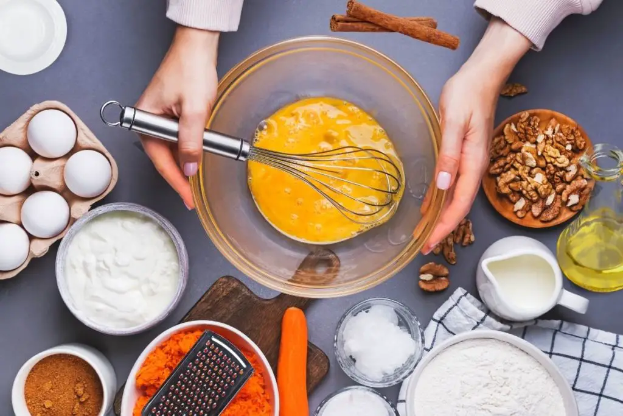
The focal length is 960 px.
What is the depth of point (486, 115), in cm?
89.0
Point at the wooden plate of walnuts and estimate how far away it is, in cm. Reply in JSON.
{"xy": [538, 168], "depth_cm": 96.6}
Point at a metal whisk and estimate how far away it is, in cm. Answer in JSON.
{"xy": [291, 163], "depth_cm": 90.0}
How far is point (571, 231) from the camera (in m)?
0.971
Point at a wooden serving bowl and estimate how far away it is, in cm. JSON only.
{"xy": [510, 205], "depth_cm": 97.0}
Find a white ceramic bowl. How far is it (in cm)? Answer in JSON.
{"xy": [121, 208], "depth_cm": 94.9}
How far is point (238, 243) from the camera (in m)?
0.914
